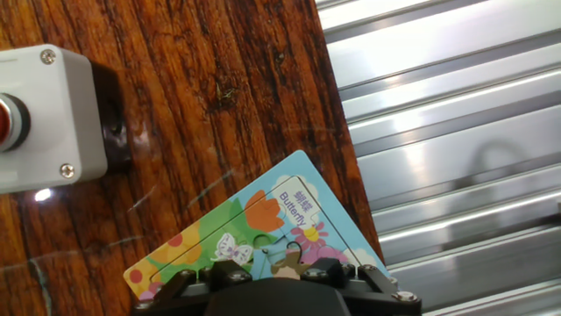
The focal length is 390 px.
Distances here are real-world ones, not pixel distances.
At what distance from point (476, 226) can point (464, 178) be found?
3.4 cm

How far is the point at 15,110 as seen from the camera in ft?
0.628

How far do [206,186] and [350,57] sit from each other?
131mm

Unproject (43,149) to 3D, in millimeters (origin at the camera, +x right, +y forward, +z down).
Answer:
(-121, 200, -2)

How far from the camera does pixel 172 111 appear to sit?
268 millimetres

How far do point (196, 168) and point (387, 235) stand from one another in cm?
13.8

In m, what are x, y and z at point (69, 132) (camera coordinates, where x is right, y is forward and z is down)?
(-0.108, 0.201, -0.011)

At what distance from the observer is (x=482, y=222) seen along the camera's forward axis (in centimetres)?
27.1

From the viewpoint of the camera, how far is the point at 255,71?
0.266 metres

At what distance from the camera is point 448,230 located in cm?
27.2

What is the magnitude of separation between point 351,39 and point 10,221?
263 millimetres

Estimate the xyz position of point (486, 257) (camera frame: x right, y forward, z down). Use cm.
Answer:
(13.9, 27.2, 7.0)

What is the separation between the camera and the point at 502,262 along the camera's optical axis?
0.272m

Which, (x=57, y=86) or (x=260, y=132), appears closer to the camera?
(x=57, y=86)

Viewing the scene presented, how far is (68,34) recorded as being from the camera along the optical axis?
266 millimetres

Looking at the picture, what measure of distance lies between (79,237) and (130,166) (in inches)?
2.36

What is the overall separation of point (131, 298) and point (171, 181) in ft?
0.281

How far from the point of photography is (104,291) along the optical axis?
10.75 inches

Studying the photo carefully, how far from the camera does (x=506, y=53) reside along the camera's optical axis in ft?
0.874

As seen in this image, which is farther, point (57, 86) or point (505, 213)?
point (505, 213)
